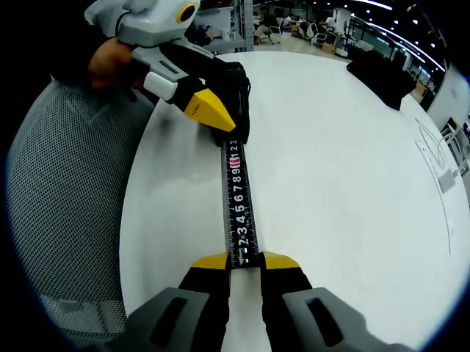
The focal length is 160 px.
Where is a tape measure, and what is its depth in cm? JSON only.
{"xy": [242, 241], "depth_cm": 11.9}
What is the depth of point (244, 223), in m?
0.13
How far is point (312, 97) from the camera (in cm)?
23.4
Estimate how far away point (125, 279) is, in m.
0.11
